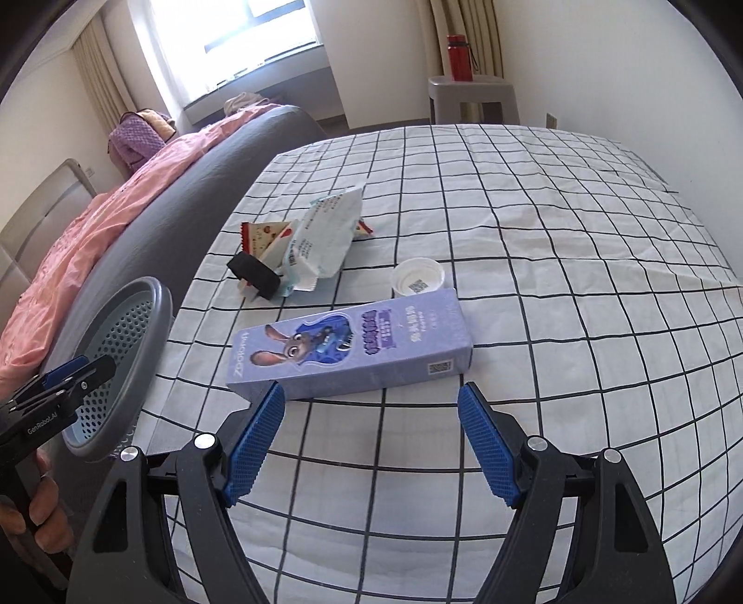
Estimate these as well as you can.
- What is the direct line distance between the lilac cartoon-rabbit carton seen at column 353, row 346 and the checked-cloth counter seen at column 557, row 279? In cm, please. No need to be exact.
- approx. 16 cm
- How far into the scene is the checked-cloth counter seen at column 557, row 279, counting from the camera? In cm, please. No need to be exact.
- approx. 19 cm
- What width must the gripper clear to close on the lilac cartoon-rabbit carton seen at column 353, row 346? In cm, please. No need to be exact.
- approx. 5 cm
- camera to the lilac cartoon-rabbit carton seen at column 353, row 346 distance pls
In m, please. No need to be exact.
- approx. 0.16 m
